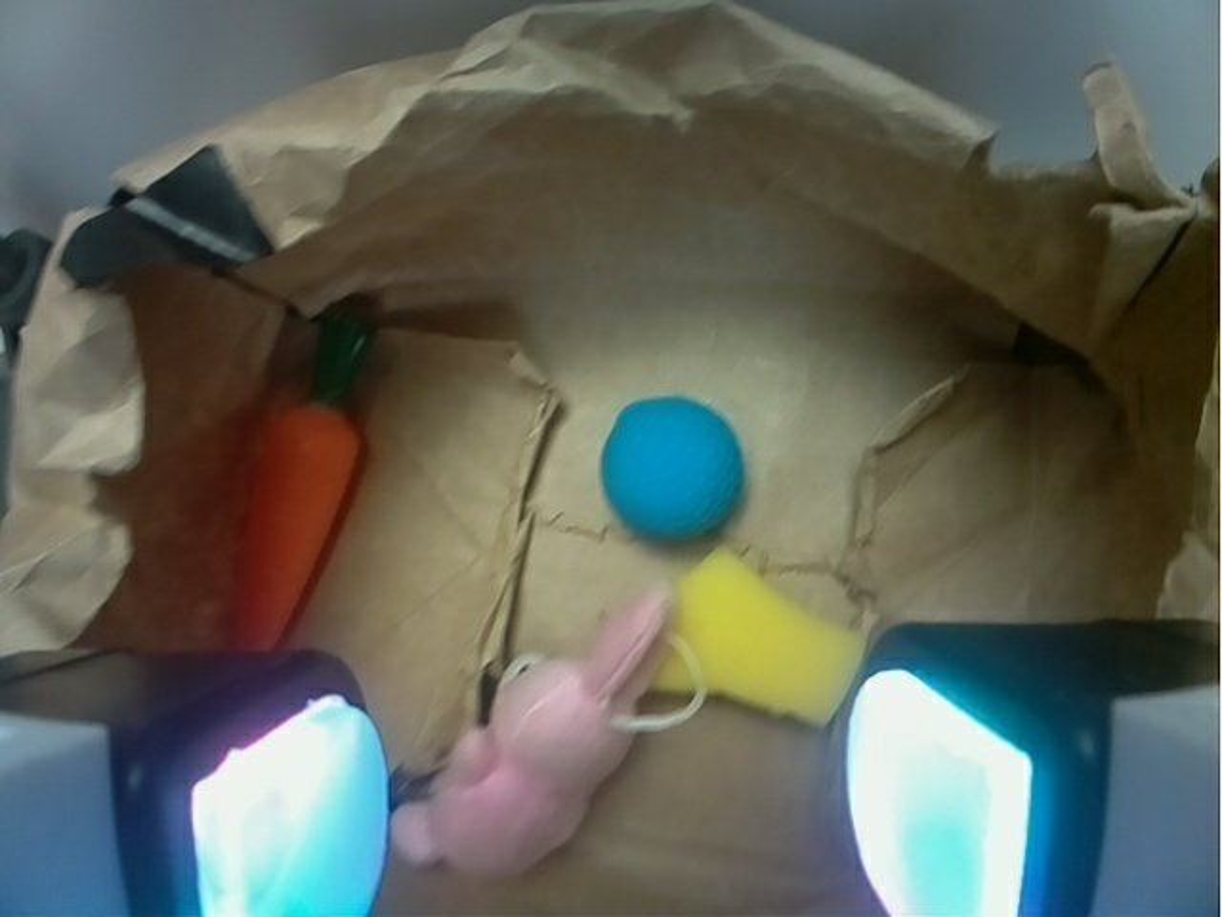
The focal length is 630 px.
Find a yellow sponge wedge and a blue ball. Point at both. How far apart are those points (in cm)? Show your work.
Yellow sponge wedge: pixel (770, 658), depth ≈ 16.6 cm
Blue ball: pixel (673, 457), depth ≈ 17.3 cm
Difference across the image ≈ 5.9 cm
Depth difference = 17.3 - 16.6 = 0.7 cm
Straight-line distance = sqrt(difference across the image^2 + depth difference^2) = sqrt(5.9^2 + 0.7^2) = 5.9 cm
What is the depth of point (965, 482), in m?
0.184
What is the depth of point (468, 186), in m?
0.178
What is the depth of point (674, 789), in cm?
19.0
